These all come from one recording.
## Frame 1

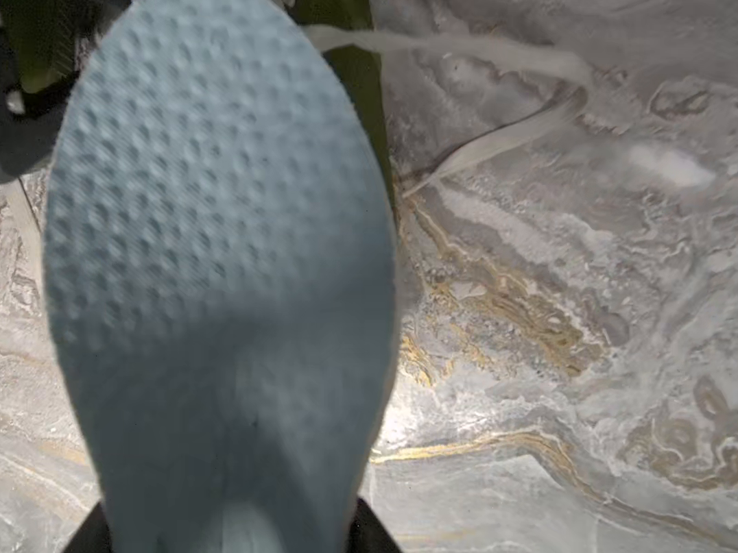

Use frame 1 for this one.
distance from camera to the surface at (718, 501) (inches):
11
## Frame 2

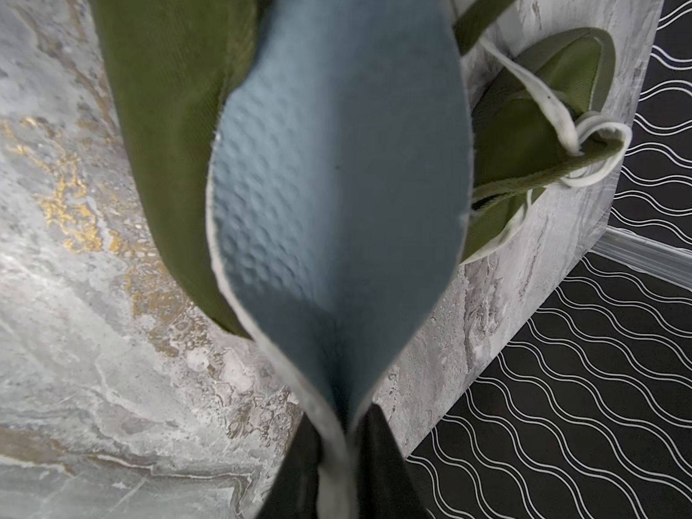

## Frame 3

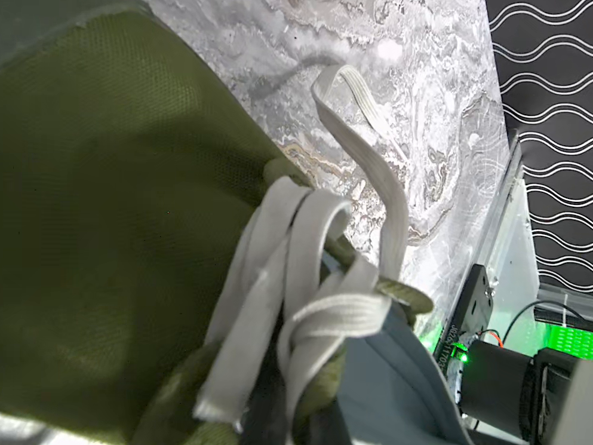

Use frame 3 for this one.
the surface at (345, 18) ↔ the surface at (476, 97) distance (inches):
9
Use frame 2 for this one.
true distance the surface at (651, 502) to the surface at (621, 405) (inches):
4
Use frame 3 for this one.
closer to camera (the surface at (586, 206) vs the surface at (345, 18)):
surface at (345, 18)
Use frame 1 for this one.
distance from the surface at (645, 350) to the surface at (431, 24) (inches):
7
